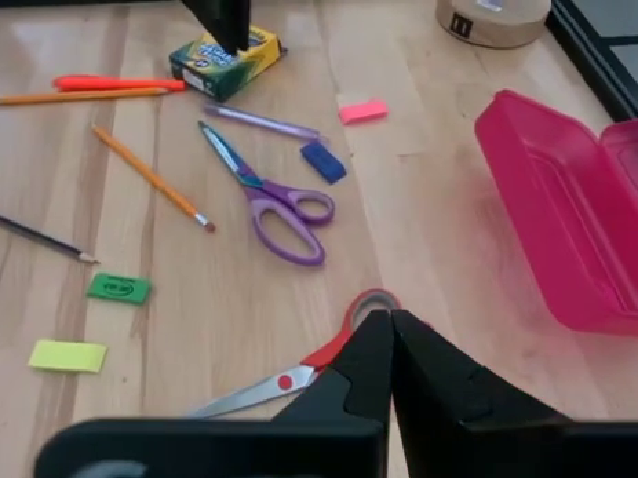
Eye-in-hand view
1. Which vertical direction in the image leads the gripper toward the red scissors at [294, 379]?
down
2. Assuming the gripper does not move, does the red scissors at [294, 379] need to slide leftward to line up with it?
no
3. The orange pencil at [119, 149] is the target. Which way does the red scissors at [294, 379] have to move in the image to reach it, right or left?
left
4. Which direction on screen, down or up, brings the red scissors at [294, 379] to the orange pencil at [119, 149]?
up
